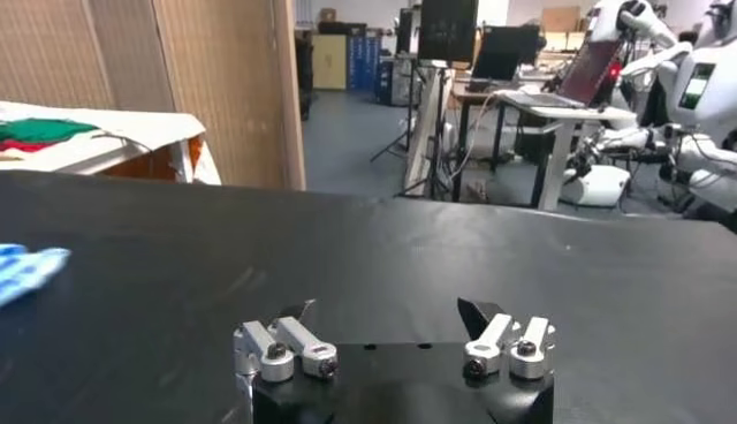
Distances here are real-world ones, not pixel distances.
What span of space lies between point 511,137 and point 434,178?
2114 millimetres

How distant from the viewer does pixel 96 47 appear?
6.197ft

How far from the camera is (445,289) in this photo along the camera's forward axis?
389 mm

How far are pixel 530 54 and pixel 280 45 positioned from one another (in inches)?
109.16

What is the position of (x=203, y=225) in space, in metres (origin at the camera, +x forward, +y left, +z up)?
(0.505, 0.223, -0.009)

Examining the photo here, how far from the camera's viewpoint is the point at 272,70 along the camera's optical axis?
1.854 meters

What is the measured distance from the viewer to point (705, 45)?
4.685ft

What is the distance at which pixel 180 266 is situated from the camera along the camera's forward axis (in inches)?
16.42

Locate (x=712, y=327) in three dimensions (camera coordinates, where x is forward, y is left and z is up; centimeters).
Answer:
(34.5, -31.4, -10.0)

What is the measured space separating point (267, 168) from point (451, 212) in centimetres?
166.0

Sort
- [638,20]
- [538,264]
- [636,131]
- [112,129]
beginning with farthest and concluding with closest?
[638,20], [636,131], [112,129], [538,264]

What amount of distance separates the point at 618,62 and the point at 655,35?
3.493 feet

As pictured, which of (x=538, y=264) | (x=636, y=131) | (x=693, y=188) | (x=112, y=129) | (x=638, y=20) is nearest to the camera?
(x=538, y=264)

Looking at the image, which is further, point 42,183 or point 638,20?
point 638,20

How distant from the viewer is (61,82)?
189.3 cm

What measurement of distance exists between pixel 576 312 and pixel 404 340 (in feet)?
0.563

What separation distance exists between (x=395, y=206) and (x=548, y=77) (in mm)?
2961

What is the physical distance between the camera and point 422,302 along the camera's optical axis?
371 mm

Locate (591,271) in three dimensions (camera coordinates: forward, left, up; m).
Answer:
(0.425, -0.250, -0.060)

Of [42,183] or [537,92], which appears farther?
[537,92]

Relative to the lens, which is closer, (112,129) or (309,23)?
(112,129)

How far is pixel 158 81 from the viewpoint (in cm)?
173.1

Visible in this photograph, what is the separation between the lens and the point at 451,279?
0.406 m
